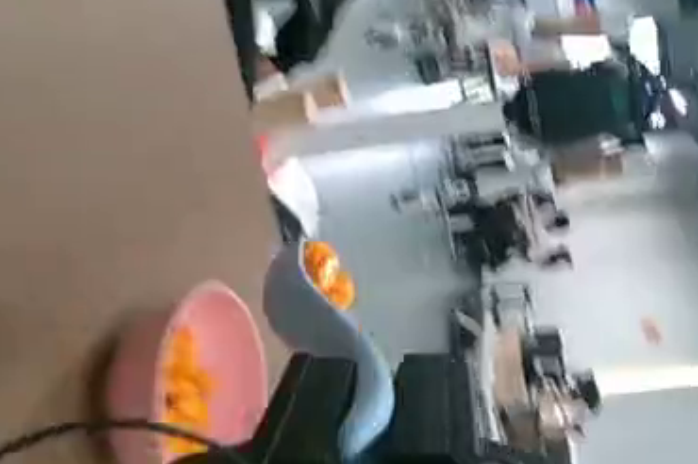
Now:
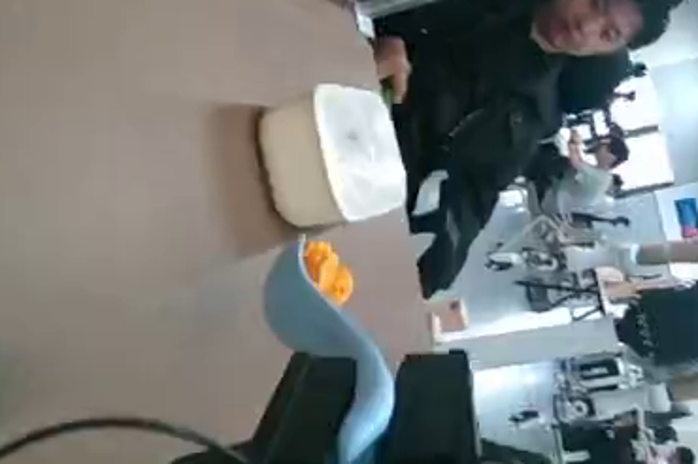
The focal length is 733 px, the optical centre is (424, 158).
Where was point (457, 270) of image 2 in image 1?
[321, 41]
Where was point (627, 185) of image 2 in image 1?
out of view
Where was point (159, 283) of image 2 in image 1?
out of view
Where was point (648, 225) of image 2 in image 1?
[543, 1]
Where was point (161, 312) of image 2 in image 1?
out of view
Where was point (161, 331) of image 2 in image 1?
out of view
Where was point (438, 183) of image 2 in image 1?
out of view
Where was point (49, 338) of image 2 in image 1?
out of view
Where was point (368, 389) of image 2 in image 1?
on the gripper
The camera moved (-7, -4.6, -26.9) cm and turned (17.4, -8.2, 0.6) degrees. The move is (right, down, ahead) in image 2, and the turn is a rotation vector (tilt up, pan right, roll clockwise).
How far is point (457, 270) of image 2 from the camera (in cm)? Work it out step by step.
Match in image 1: (321, 41)
Lens distortion: small
Without the rotation = (321, 41) rotated by (-17.4, 8.2, -0.6) degrees = (427, 266)
Parallax in x = 427 − 457 = -30 px
Pixels from centre = 427 − 424 = 3 px
Depth = (focal length × move right − pixels from centre × move ahead) ÷ parallax = (733 × (-7) − 3 × (-26.9)) ÷ (-30) = (-5131 − (-80.7)) ÷ (-30) = -5050.3 ÷ (-30) = 168.3 cm
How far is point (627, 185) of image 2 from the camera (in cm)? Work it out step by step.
Match in image 1: out of view, so can't triangulate
Depth by eye ≈ 620.6 cm
